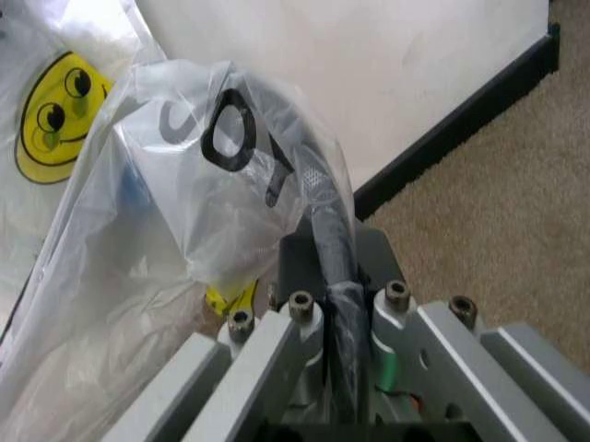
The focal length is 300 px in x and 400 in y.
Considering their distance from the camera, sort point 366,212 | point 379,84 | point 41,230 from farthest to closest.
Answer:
point 366,212
point 379,84
point 41,230

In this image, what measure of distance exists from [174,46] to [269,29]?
0.103m

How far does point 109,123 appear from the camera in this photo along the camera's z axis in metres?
0.144

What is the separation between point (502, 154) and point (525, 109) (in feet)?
0.212

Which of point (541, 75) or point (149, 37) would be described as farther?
point (541, 75)

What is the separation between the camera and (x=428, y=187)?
466 millimetres

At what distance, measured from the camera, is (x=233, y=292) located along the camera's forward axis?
0.507 feet

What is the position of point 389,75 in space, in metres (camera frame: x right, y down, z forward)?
(0.129, -0.145, 0.387)

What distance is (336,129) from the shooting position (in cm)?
41.2

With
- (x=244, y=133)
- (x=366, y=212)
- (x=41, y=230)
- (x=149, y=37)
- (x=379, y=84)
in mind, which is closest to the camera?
(x=244, y=133)

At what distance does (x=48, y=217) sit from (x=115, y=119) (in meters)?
0.245

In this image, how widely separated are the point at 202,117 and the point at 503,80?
1.533 feet

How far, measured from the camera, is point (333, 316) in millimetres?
95

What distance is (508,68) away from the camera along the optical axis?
419 mm

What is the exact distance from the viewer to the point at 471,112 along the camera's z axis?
0.436m

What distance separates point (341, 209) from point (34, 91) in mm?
321

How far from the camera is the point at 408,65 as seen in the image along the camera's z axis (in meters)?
0.385

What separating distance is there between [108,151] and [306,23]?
25.7 cm

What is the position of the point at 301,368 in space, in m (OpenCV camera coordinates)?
(0.003, 0.031, 0.086)

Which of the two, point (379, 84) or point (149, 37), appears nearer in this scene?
point (149, 37)

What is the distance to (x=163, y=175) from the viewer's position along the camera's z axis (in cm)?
13.9

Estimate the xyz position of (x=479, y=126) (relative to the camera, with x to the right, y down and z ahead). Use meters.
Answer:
(0.289, -0.112, 0.450)

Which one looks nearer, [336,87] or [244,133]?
[244,133]
